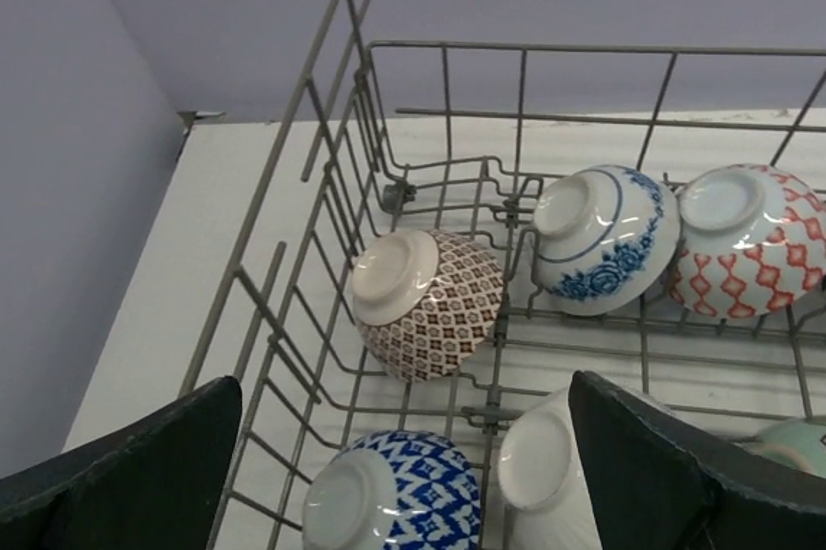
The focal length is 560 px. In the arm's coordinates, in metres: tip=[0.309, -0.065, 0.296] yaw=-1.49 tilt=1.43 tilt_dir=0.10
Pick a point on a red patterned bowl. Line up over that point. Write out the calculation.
Red patterned bowl: at (753, 244)
Spot straight below the gripper: (449, 521)
Error right in the image ≈ 0.198 m
Error up in the image ≈ 0.160 m
Image right, in the arm's axes = (cos(yaw), sin(yaw)) = (cos(-1.49), sin(-1.49)) = (0.081, -0.997)
Image up, in the arm's axes = (-sin(yaw), cos(yaw)) = (0.997, 0.081)
Move = error right × image right + error up × image up = 0.198 × (0.081, -0.997) + 0.160 × (0.997, 0.081) = (0.176, -0.184) m
New position = tip + move = (0.309, -0.065) + (0.176, -0.184) = (0.485, -0.249) m
Distance to move = √(0.176² + (-0.184)²) = 0.255 m
Lined up to begin with (within 0.02 m)? 0.255 ≥ 0.02, so no
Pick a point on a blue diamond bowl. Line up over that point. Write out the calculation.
Blue diamond bowl: at (400, 524)
Spot straight below the gripper: (449, 521)
Error right in the image ≈ -0.025 m
Error up in the image ≈ -0.003 m
Image right, in the arm's axes = (cos(yaw), sin(yaw)) = (cos(-1.49), sin(-1.49)) = (0.081, -0.997)
Image up, in the arm's axes = (-sin(yaw), cos(yaw)) = (0.997, 0.081)
Move = error right × image right + error up × image up = -0.025 × (0.081, -0.997) + (-0.003) × (0.997, 0.081) = (-0.005, 0.025) m
New position = tip + move = (0.309, -0.065) + (-0.005, 0.025) = (0.304, -0.040) m
Distance to move = √((-0.005)² + 0.025²) = 0.025 m
Lined up to begin with (within 0.02 m)? 0.025 ≥ 0.02, so no
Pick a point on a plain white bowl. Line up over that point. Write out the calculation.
Plain white bowl: at (558, 496)
Spot straight below the gripper: (449, 521)
Error right in the image ≈ 0.057 m
Error up in the image ≈ 0.008 m
Image right, in the arm's axes = (cos(yaw), sin(yaw)) = (cos(-1.49), sin(-1.49)) = (0.081, -0.997)
Image up, in the arm's axes = (-sin(yaw), cos(yaw)) = (0.997, 0.081)
Move = error right × image right + error up × image up = 0.057 × (0.081, -0.997) + 0.008 × (0.997, 0.081) = (0.013, -0.056) m
New position = tip + move = (0.309, -0.065) + (0.013, -0.056) = (0.322, -0.121) m
Distance to move = √(0.013² + (-0.056)²) = 0.057 m
Lined up to begin with (within 0.02 m)? 0.057 ≥ 0.02, so no
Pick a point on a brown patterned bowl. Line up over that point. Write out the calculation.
Brown patterned bowl: at (428, 301)
Spot straight below the gripper: (449, 521)
Error right in the image ≈ -0.011 m
Error up in the image ≈ 0.131 m
Image right, in the arm's axes = (cos(yaw), sin(yaw)) = (cos(-1.49), sin(-1.49)) = (0.081, -0.997)
Image up, in the arm's axes = (-sin(yaw), cos(yaw)) = (0.997, 0.081)
Move = error right × image right + error up × image up = -0.011 × (0.081, -0.997) + 0.131 × (0.997, 0.081) = (0.130, 0.022) m
New position = tip + move = (0.309, -0.065) + (0.130, 0.022) = (0.439, -0.043) m
Distance to move = √(0.130² + 0.022²) = 0.132 m
Lined up to begin with (within 0.02 m)? 0.132 ≥ 0.02, so no
